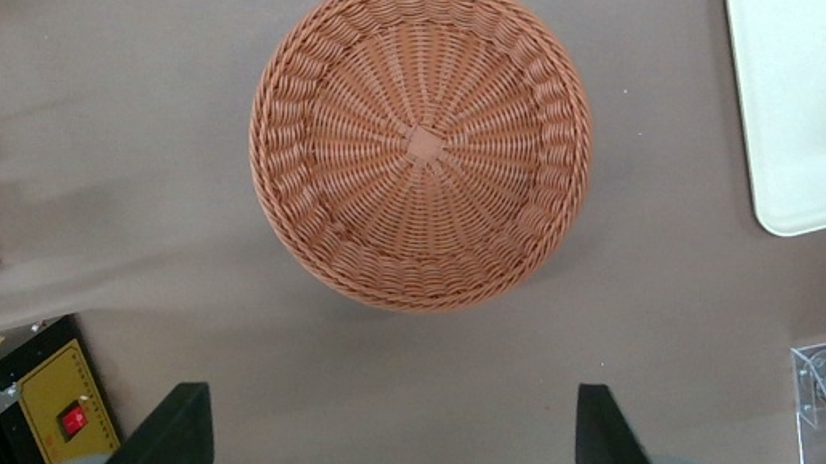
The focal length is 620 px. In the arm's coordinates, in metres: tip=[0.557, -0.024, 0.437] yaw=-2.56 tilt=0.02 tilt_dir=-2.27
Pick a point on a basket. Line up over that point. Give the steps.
Basket: at (419, 140)
Going straight down, the gripper lands at: (422, 178)
Gap right in the image ~ -0.002 m
Gap up in the image ~ 0.035 m
Image right, in the arm's axes = (cos(yaw), sin(yaw)) = (cos(-2.56), sin(-2.56)) = (-0.836, -0.549)
Image up, in the arm's axes = (-sin(yaw), cos(yaw)) = (0.549, -0.836)
Move = gap right * image right + gap up * image up = -0.002 * (-0.836, -0.549) + 0.035 * (0.549, -0.836) = (0.021, -0.028) m
New position = tip + move = (0.557, -0.024) + (0.021, -0.028) = (0.578, -0.052) m
Distance to move = sqrt(0.021**2 + (-0.028)**2) = 0.035 m
Lined up before moving (within 0.02 m)? 0.035 >= 0.02, so no
